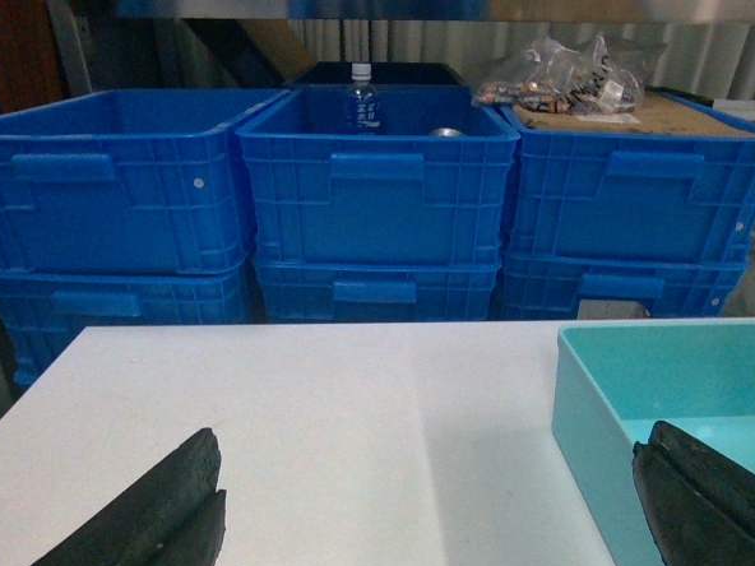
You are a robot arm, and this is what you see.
Q: Where does the blue box at (588, 422) sit, left or right, with respect to the gripper?
A: right
Q: How far forward must the end effector still travel before its fingertips draw level with the blue box at (588, 422)? Answer in millimetres.
A: around 202 millimetres
